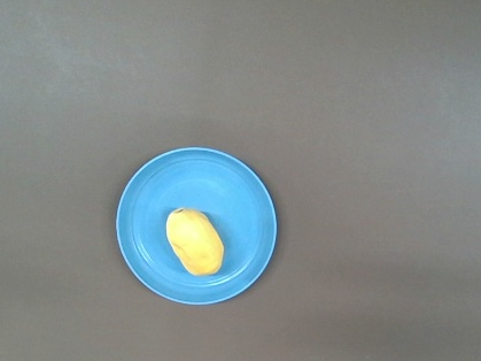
The yellow potato near column 194, row 239 less wide than 1 in?
No.
Is the plate near column 196, row 177's width under 5 in?
No.
What distance is there between the yellow potato near column 194, row 239 and the plate near column 196, row 177? Reply in plain English.
They're about 3.3 in apart.
what length is the yellow potato near column 194, row 239
Reply in plain English.
I'd put the yellow potato near column 194, row 239 at 3.5 in.
